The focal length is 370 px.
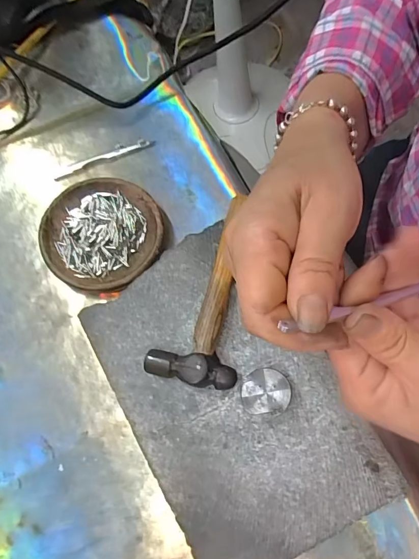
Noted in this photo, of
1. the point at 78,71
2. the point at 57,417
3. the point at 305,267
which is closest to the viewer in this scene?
the point at 305,267

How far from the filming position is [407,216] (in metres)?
0.280

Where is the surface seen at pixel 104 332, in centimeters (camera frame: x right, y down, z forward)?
(-8.0, 4.4, 29.8)

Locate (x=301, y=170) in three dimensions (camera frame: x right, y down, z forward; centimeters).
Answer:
(4.4, -4.9, 17.9)

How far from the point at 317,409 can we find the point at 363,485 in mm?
60

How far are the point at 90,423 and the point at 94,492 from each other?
58mm

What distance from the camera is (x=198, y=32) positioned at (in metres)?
1.176

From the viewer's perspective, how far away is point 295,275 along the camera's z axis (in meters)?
0.166

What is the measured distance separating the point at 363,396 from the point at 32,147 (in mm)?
413

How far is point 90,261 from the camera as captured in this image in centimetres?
37.7

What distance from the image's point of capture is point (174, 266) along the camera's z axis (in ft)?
1.030

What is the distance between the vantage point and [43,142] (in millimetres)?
442

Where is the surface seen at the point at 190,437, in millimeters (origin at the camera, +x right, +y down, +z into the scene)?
(-14, 115, 258)

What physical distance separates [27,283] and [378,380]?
334 millimetres

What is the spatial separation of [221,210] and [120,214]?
0.322 feet

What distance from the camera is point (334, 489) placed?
0.759 ft

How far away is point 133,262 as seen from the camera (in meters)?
0.370

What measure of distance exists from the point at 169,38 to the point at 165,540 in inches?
47.95

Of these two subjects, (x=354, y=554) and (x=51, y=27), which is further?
(x=51, y=27)

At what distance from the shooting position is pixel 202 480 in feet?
0.806

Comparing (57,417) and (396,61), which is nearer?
(396,61)

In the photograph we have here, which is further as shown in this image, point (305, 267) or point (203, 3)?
point (203, 3)

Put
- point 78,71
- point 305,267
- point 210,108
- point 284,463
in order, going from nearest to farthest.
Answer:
point 305,267 → point 284,463 → point 78,71 → point 210,108
